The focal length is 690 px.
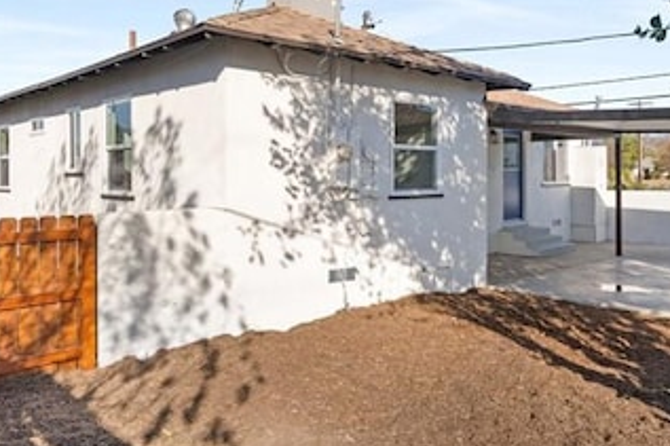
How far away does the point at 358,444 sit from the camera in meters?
4.83

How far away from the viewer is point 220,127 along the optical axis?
7960mm

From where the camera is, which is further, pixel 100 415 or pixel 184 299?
pixel 184 299

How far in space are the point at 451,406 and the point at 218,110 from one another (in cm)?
438

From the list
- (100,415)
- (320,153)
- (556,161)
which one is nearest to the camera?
(100,415)

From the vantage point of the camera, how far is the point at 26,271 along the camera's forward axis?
6244 mm

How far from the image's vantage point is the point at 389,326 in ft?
26.4

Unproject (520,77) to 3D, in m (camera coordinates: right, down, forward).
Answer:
(3.18, -2.49, 11.53)

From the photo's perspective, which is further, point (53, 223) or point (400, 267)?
point (400, 267)

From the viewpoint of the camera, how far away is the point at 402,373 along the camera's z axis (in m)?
6.28

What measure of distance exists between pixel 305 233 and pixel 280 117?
145 cm

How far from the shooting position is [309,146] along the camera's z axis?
28.3 ft

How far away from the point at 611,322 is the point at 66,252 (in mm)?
6083

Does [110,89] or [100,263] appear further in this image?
[110,89]

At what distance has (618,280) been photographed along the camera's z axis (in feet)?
38.1

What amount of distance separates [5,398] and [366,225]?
15.7ft

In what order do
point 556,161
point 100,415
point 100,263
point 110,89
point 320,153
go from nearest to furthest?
point 100,415, point 100,263, point 320,153, point 110,89, point 556,161

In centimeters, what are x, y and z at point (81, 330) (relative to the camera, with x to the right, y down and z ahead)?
(-232, 98, 663)

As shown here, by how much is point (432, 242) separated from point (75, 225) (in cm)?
522

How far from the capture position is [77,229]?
21.4ft

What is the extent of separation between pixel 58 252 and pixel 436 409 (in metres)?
3.64

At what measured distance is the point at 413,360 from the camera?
21.8ft

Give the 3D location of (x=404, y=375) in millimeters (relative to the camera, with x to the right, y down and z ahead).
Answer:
(628, 1334, 6210)
